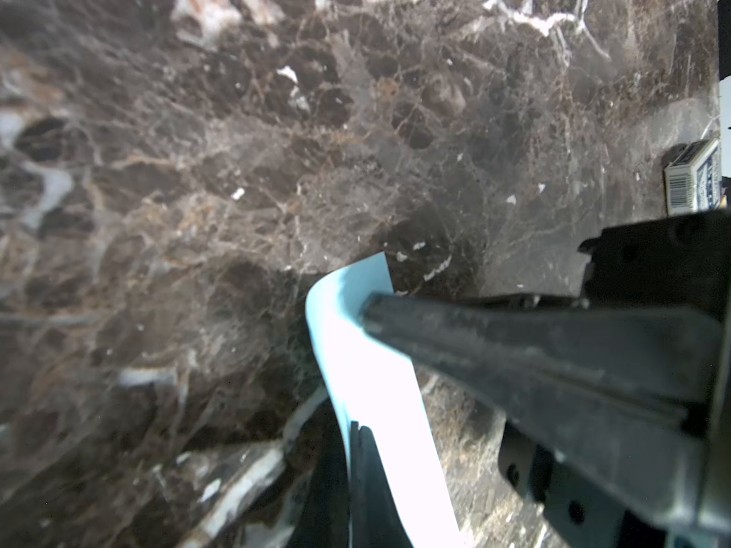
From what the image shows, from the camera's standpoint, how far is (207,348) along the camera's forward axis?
0.076 meters

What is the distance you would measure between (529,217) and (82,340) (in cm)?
17.8

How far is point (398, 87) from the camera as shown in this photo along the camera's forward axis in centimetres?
10.7

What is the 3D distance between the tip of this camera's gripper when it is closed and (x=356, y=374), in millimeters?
18

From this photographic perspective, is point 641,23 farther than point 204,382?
Yes

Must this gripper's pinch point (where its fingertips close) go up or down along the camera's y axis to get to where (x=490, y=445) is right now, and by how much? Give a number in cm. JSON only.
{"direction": "down", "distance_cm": 2.8}

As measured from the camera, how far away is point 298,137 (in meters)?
0.087

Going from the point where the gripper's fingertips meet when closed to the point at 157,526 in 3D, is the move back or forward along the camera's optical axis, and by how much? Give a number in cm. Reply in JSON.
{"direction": "back", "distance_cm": 2.5}

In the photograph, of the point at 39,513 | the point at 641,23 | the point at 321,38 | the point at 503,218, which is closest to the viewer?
the point at 39,513

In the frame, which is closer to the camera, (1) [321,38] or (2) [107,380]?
(2) [107,380]

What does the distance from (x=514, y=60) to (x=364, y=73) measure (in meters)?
0.092

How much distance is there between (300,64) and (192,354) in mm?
79

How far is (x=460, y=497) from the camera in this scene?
0.138 m

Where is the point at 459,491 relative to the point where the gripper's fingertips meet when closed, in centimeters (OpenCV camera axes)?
(4.4, 4.1, 4.1)

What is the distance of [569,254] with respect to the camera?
18.8 cm

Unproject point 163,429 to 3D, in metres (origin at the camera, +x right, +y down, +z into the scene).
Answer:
(-0.048, 0.034, 0.071)

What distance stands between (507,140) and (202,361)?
0.496 ft

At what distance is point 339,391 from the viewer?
0.312 ft

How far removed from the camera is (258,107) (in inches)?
3.14

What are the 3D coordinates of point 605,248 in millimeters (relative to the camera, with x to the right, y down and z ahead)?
(80, -8, 107)

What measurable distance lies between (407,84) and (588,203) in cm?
15.7

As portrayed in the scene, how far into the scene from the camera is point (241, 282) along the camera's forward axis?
8.0 centimetres

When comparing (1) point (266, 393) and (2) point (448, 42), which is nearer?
(1) point (266, 393)

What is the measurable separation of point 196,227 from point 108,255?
0.060 ft

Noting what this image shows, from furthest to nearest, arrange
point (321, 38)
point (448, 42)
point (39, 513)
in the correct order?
point (448, 42) → point (321, 38) → point (39, 513)

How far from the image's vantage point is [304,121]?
87 millimetres

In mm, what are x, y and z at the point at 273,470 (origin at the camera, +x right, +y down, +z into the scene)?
(-27, 52, 88)
